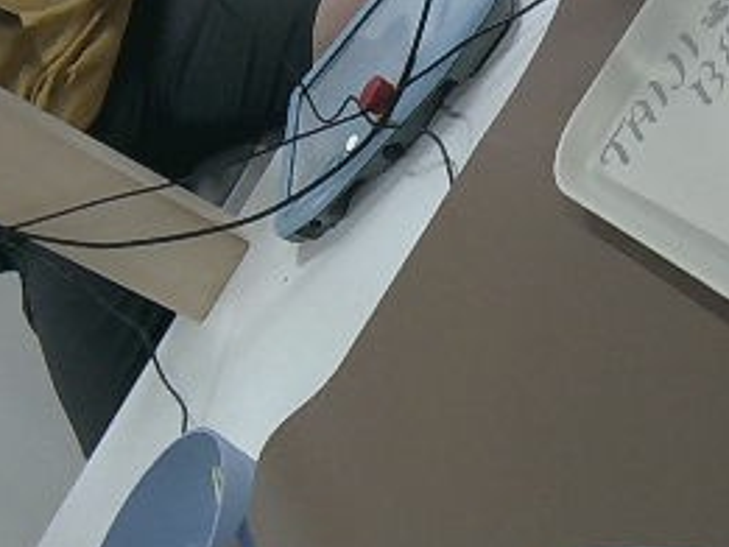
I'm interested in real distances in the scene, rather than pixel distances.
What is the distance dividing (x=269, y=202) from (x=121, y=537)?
0.448 m

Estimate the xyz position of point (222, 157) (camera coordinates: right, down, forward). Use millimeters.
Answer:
(-157, -129, 1514)

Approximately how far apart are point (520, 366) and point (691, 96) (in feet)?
0.419

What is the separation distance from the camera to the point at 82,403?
1487 mm

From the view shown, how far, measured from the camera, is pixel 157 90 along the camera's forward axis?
61.23 inches

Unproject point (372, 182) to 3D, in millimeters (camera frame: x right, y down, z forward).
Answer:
(8, -73, 1060)

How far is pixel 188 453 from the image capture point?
0.858 metres

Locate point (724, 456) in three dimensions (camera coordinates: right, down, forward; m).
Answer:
(0.111, 0.056, 0.389)

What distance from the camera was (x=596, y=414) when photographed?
460 mm

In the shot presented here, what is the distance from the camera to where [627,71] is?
0.551 meters

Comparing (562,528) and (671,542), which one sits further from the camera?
(562,528)

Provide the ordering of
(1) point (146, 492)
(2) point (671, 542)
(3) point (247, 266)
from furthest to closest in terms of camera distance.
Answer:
(3) point (247, 266)
(1) point (146, 492)
(2) point (671, 542)

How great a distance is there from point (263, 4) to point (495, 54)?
0.536 metres

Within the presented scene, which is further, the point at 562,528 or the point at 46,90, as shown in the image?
the point at 46,90

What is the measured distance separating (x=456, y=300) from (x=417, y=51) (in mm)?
473

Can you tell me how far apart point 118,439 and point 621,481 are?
3.137ft

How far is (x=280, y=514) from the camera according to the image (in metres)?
0.654

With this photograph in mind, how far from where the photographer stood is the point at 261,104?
1463 mm

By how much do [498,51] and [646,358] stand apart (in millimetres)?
556

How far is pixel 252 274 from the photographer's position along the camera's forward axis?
1.217 metres

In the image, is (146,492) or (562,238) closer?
(562,238)

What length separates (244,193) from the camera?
4.573 feet

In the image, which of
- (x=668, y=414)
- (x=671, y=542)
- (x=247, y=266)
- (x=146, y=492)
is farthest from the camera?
(x=247, y=266)
